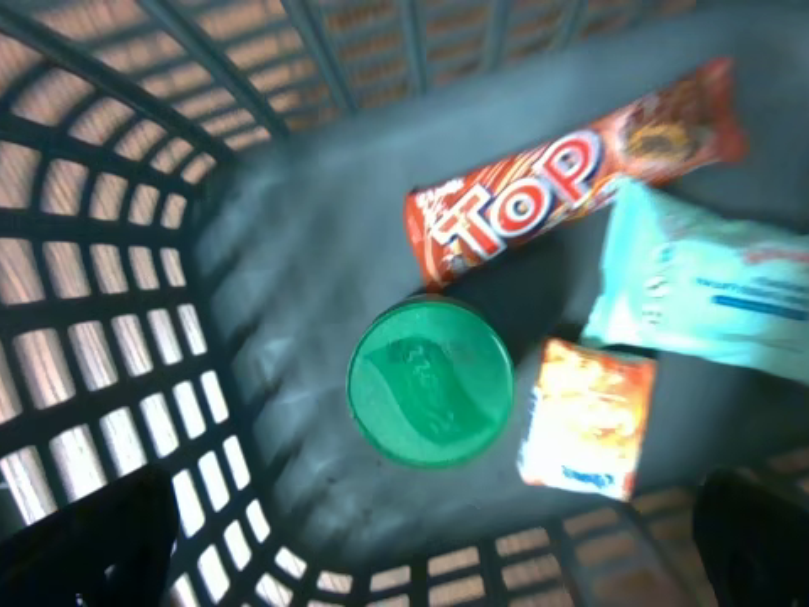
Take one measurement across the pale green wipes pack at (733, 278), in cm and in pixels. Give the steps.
Real size ≈ 7.1 cm
Edges: (716, 361), (745, 221)
Apparent size = sqrt((745 - 716)^2 + (361 - 221)^2) = 143 px
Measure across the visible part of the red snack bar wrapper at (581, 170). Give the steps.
Real size ≈ 17.7 cm
Edges: (411, 243), (732, 107)
Apparent size = sqrt((732 - 411)^2 + (243 - 107)^2) = 349 px
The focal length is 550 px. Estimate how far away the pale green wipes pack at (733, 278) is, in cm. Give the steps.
Distance from the camera = focal length * real size / apparent size = 550 * 7.1 / 143 = 27.3 cm
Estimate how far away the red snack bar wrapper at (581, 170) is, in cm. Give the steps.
Distance from the camera = focal length * real size / apparent size = 550 * 17.7 / 349 = 27.9 cm
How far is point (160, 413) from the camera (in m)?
0.233
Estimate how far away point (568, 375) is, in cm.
26.6
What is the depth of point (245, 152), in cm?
27.8
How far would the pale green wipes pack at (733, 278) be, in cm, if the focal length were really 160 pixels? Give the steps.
Distance from the camera = focal length * real size / apparent size = 160 * 7.1 / 143 = 7.9 cm
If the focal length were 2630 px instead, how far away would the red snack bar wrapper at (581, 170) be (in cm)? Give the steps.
Distance from the camera = focal length * real size / apparent size = 2630 * 17.7 / 349 = 133.4 cm
